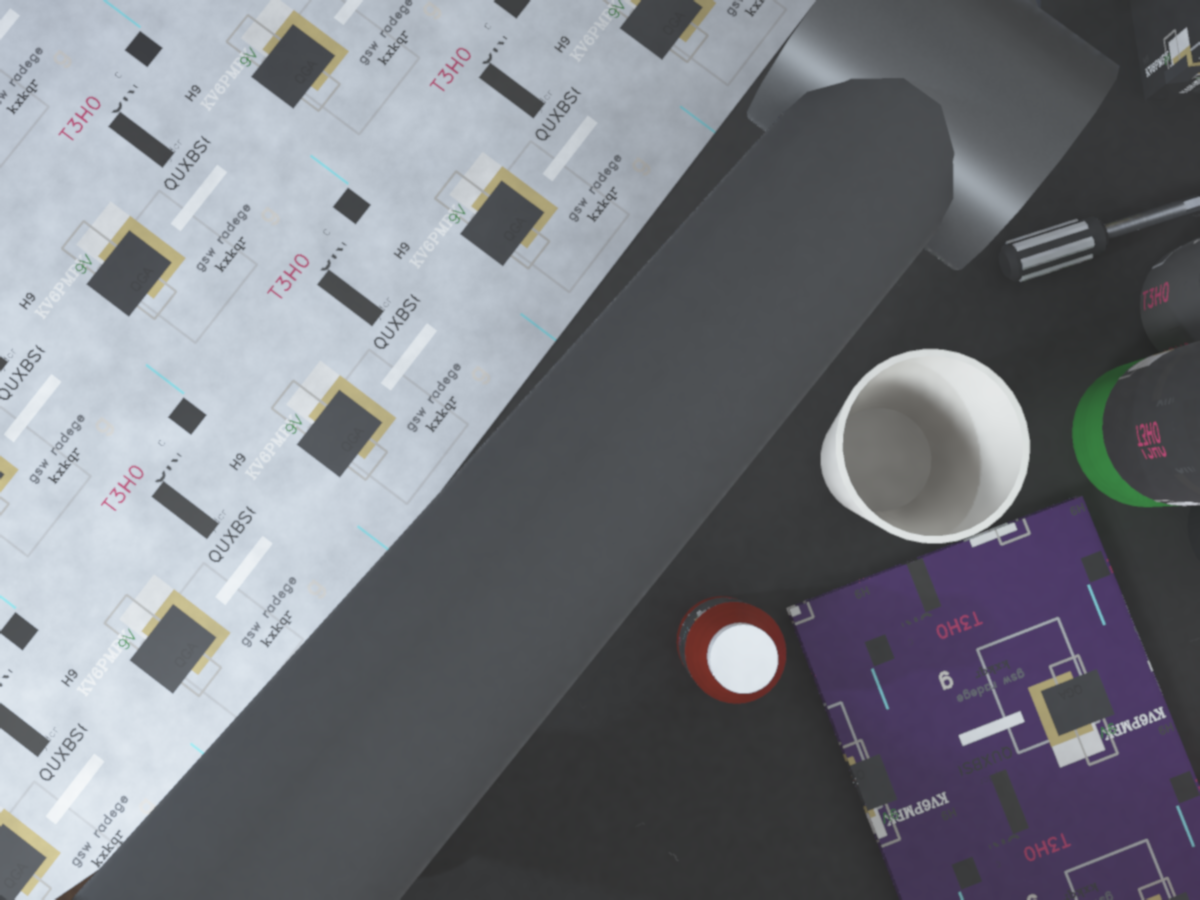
viewer distance to the screwdriver at (1079, 240) (inches) = 26.4
viewer distance to the point at (979, 683) (inches) = 26.2
viewer distance to the cup at (928, 447) (inches) = 26.8
viewer distance to the bottle at (731, 649) (inches) = 22.9
